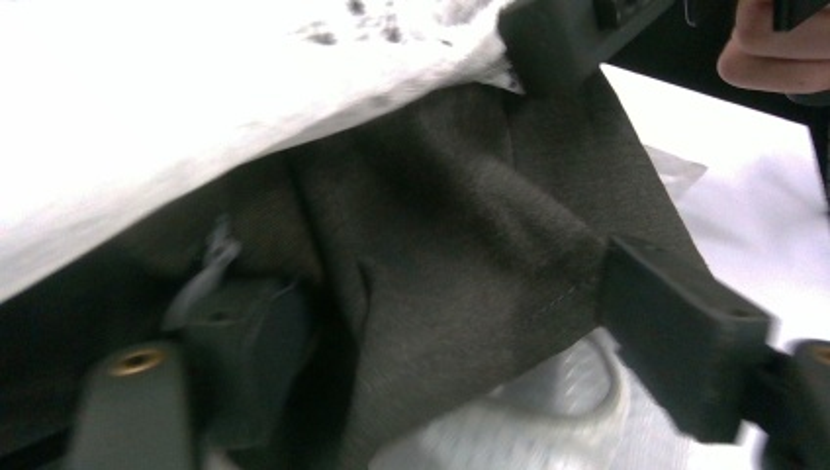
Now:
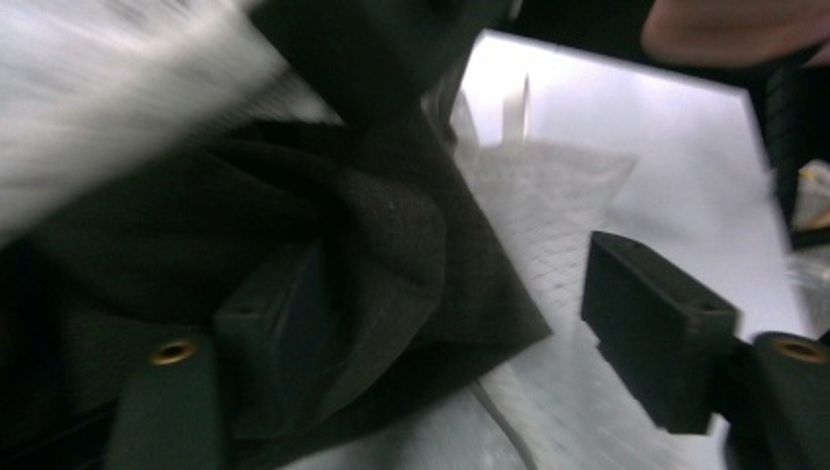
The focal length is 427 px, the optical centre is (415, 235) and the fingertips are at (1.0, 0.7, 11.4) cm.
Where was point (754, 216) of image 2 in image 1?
[806, 232]
